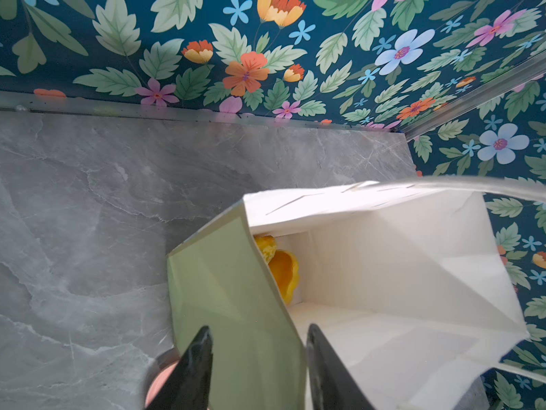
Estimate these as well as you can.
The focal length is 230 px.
[request] Compared to point (360, 29), how much farther from the lens is point (274, 178) (centimeters)? Number only.
[reply] 9.1
[request] Along the viewing direction, how far away is point (107, 284) (centimeters)? Number only.
[reply] 26.6
[request] Need the camera-distance difference: point (154, 109) minus point (28, 201). Give it in centimeters. Number only.
[reply] 11.2
[request] Please report the distance between the lens and point (117, 282). Give it in centimeters. Number only.
[reply] 27.2
